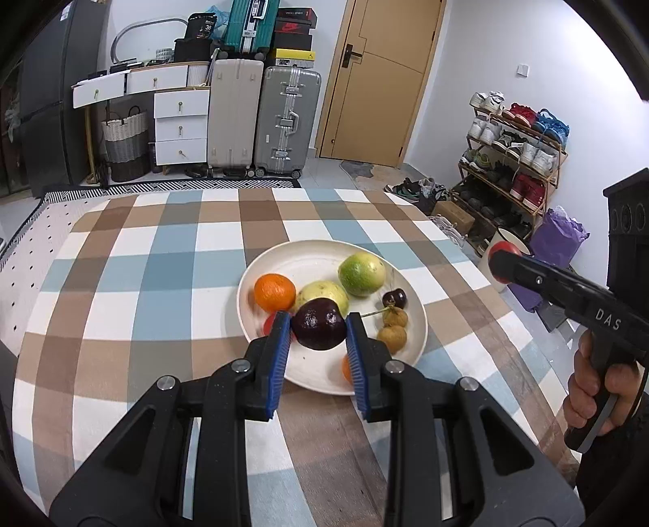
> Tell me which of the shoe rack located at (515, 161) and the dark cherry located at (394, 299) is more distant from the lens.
shoe rack
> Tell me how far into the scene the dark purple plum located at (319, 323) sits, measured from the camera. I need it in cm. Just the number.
13.0
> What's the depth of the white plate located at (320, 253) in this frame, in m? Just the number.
0.363
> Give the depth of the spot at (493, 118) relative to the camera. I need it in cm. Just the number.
129.0
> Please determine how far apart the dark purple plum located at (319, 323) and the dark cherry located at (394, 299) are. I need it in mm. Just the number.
196
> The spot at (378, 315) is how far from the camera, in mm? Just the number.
306
